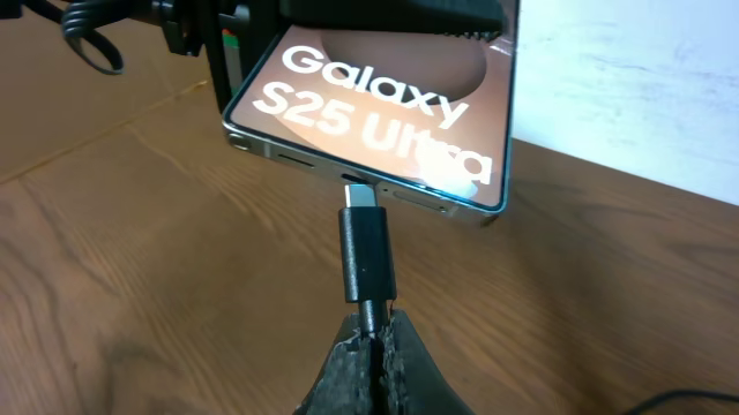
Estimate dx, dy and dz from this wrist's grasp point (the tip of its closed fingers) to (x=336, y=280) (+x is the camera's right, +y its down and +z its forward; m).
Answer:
(-0.034, 0.052, 0.338)

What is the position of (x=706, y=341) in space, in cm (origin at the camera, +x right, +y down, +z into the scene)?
(30.7, 12.3, 33.5)

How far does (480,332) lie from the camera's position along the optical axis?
14.42 inches

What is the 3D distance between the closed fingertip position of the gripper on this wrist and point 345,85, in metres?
0.072

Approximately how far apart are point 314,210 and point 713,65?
0.469 m

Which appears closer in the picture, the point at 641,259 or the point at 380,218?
the point at 380,218

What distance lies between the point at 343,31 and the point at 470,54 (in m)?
0.042

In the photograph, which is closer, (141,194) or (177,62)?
(141,194)

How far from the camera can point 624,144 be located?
47.4 centimetres

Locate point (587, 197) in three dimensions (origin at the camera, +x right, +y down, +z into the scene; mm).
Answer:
(285, -11, 481)

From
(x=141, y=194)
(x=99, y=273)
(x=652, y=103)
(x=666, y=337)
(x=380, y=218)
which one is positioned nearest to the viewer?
(x=380, y=218)

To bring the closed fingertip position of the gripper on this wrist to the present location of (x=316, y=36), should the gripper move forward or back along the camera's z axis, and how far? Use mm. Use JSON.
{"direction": "forward", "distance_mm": 23}

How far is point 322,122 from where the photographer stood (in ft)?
0.338

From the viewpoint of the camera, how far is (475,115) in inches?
4.32

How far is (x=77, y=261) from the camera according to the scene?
1.650 ft

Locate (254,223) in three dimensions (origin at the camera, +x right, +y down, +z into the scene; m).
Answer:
(-0.154, 0.024, 0.518)

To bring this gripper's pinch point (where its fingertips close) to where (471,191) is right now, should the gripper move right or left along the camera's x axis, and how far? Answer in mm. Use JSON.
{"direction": "right", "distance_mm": 28}

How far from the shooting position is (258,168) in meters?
0.608

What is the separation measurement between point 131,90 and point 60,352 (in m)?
0.563

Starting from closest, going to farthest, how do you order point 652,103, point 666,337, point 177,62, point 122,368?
point 666,337, point 122,368, point 652,103, point 177,62

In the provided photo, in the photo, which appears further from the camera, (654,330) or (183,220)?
(183,220)

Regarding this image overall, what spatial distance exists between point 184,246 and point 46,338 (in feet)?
0.563

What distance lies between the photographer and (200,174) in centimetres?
61.5

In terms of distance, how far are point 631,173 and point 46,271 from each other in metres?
0.789

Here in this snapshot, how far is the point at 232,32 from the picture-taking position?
11.9cm

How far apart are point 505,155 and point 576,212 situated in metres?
0.423

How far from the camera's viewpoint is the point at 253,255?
1.561 ft
